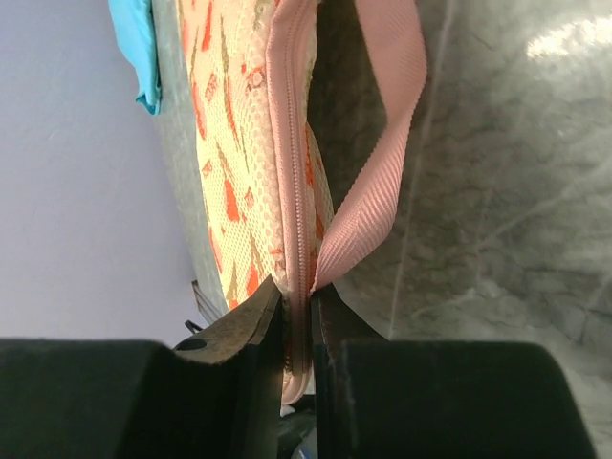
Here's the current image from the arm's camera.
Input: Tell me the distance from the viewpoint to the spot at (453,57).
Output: The distance between the lens and the spot at (453,57) is 125mm.
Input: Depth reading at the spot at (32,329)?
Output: Seen from the camera, the spot at (32,329) lies at a depth of 677mm.
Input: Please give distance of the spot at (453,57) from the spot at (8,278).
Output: The spot at (8,278) lies at a distance from the spot at (453,57) of about 798mm.
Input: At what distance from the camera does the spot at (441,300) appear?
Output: Looking through the camera, the spot at (441,300) is about 163mm away.
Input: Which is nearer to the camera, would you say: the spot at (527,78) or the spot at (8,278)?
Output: Between the spot at (527,78) and the spot at (8,278), the one that comes first in depth is the spot at (527,78).
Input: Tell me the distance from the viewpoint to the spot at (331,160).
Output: In this image, the depth of the spot at (331,160) is roughly 206mm.
